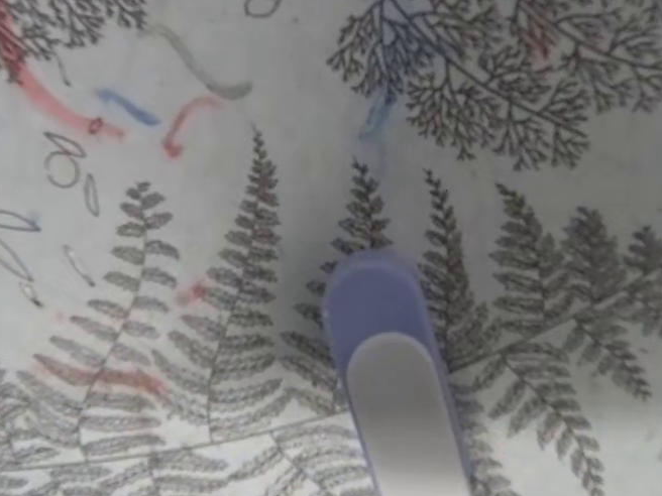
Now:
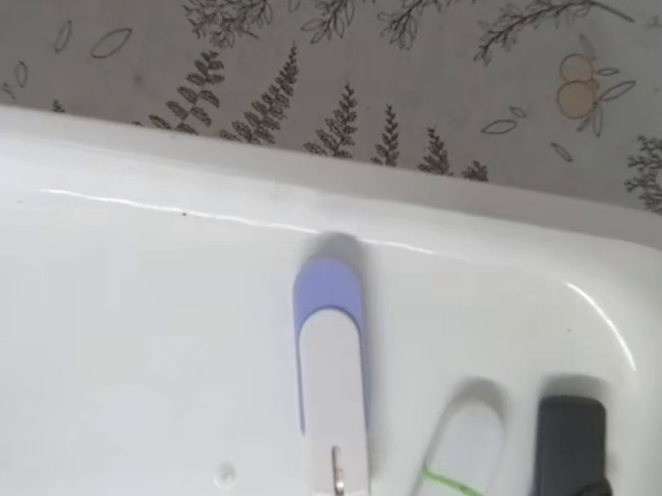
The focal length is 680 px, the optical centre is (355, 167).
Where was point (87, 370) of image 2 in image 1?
out of view
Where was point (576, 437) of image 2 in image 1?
out of view
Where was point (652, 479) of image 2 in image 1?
out of view
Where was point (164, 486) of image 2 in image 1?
out of view
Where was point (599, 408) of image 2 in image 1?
out of view
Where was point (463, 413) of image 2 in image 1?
out of view
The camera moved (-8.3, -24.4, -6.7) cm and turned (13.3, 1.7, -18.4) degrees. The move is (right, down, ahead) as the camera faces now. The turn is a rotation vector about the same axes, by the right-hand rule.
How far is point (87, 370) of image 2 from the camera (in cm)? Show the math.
Match in image 1: out of view, so can't triangulate
Depth by eye: about 18.5 cm
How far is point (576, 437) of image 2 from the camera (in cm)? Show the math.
Match in image 1: out of view, so can't triangulate
Depth by eye: about 17.6 cm
